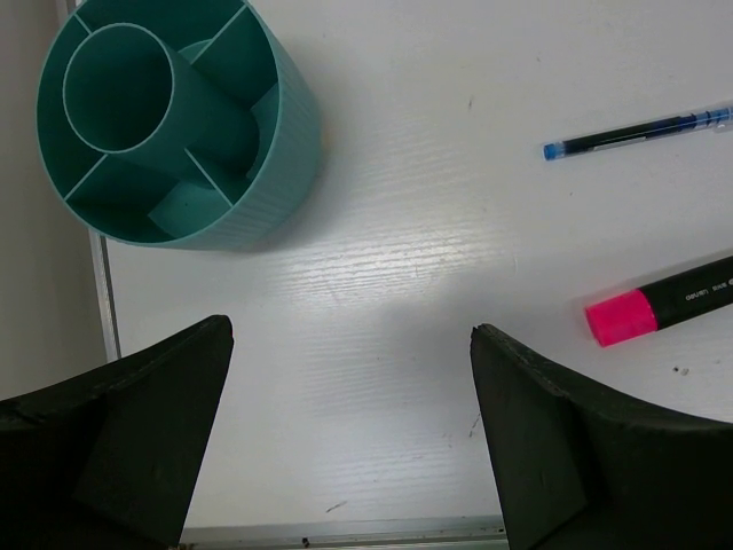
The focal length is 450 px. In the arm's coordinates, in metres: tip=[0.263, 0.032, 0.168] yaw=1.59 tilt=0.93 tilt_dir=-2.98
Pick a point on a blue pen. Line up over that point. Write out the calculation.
Blue pen: at (716, 117)
Going straight down, the gripper lands at: (404, 312)
Offset right in the picture ≈ 0.187 m
Offset up in the picture ≈ 0.118 m
Picture right, in the arm's axes = (cos(yaw), sin(yaw)) = (cos(1.59), sin(1.59)) = (-0.019, 1.000)
Picture up, in the arm's axes = (-sin(yaw), cos(yaw)) = (-1.000, -0.019)
Move = offset right · picture right + offset up · picture up = 0.187 · (-0.019, 1.000) + 0.118 · (-1.000, -0.019) = (-0.122, 0.185) m
Goal = tip + move = (0.263, 0.032) + (-0.122, 0.185) = (0.141, 0.217) m
Distance to move = √((-0.122)² + 0.185²) = 0.222 m
Lined up already (within 0.02 m)? 0.222 ≥ 0.02, so no
